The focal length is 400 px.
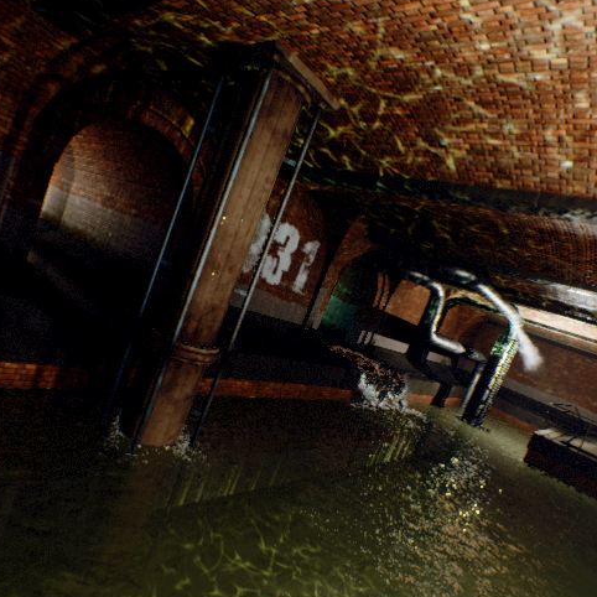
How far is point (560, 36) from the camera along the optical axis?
146 inches

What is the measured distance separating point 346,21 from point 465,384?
25303 mm

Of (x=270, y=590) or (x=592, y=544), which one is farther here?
(x=592, y=544)

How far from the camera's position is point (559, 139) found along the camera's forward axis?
16.3 feet

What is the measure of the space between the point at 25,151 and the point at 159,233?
5180 mm

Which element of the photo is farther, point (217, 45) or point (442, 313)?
point (442, 313)

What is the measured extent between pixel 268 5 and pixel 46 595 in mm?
9571

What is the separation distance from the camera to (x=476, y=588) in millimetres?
12945

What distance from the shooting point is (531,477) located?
15.5 meters

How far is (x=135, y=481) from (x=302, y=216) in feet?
30.3

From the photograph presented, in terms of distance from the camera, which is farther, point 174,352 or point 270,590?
point 270,590

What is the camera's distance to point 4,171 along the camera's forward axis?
692 centimetres

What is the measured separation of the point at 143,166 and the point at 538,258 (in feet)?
37.9

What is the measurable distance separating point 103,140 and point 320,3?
12.5 metres

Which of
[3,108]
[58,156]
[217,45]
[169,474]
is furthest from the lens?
[169,474]

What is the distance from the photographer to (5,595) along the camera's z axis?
614 cm

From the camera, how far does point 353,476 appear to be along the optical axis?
16005 millimetres

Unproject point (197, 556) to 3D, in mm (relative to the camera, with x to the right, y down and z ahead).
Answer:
(-2388, 6116, 8804)

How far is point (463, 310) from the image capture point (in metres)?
25.0

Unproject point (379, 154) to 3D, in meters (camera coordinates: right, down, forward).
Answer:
(1.38, -2.44, 7.10)

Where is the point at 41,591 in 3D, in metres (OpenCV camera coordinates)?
(-4.51, 5.15, 6.37)

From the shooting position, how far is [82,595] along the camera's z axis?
18.5 ft

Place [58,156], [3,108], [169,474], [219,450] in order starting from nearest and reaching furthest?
[3,108], [58,156], [169,474], [219,450]
